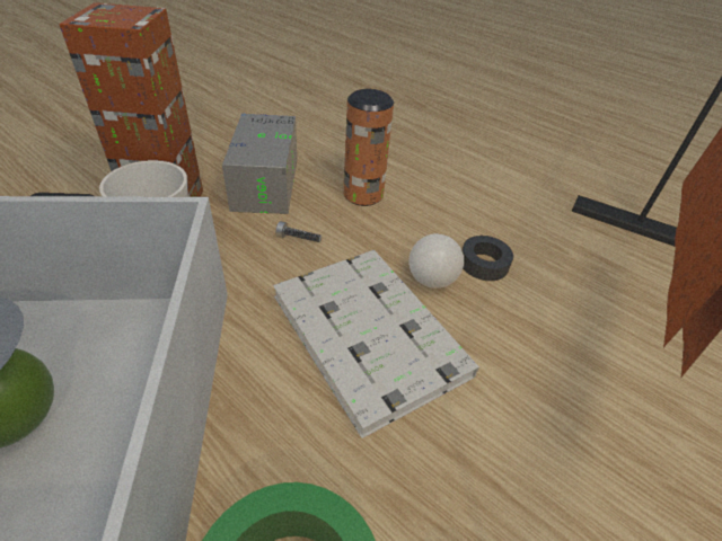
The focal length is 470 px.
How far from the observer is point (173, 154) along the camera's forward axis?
49.8 cm

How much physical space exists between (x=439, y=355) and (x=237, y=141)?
354 millimetres

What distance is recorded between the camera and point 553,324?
0.475 m

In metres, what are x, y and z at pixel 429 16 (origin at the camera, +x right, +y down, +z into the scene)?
(0.179, -0.668, 1.228)

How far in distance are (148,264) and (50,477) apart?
18.3cm

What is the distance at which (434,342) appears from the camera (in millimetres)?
427

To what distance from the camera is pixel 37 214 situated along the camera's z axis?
38.4 cm

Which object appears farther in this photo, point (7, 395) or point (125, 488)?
point (7, 395)

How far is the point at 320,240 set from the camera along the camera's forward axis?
1.758 ft

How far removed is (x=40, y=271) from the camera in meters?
0.426

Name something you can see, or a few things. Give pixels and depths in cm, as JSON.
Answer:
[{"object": "ball", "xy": [436, 260], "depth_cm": 46.2}, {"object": "book", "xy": [372, 340], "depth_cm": 42.4}, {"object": "can", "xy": [367, 145], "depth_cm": 53.8}, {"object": "box", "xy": [261, 163], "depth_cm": 53.4}]

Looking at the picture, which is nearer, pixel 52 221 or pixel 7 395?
pixel 7 395

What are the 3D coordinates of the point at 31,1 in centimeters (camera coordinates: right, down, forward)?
(-78.6, -64.1, 111.5)

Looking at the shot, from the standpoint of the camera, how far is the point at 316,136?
2.378 feet

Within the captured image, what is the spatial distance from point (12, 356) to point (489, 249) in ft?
1.488

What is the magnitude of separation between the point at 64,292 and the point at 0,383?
0.149 meters

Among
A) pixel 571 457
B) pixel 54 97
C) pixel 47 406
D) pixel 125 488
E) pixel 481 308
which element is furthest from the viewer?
pixel 54 97

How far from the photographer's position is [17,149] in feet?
2.125
